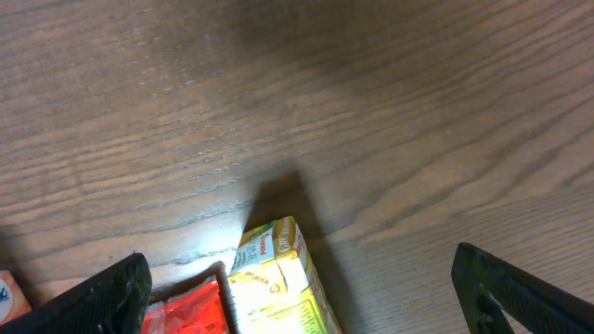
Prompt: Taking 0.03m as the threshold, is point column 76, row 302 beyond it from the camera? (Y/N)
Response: Y

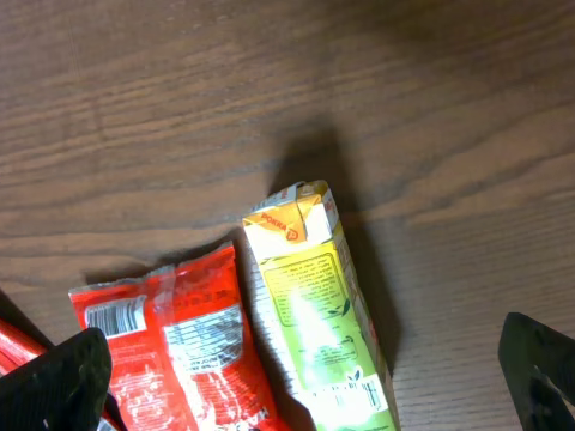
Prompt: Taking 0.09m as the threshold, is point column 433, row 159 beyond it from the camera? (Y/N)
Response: Y

